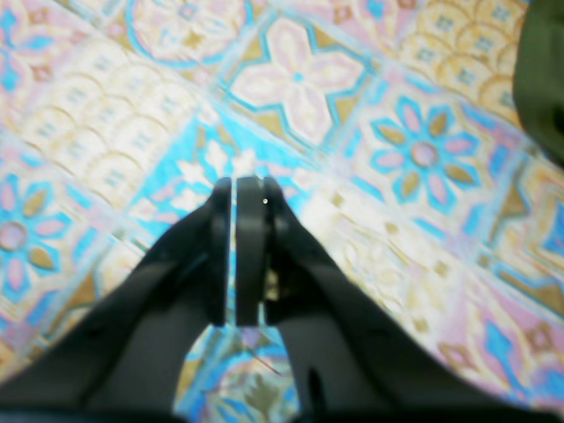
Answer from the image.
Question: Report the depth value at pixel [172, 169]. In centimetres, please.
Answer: about 20.3 cm

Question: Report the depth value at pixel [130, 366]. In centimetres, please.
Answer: about 5.8 cm

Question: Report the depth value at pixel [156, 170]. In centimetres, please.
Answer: about 20.2 cm

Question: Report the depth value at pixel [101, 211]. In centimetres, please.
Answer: about 19.3 cm

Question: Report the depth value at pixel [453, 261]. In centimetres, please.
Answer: about 19.8 cm

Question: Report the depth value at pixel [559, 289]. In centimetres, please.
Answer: about 19.7 cm

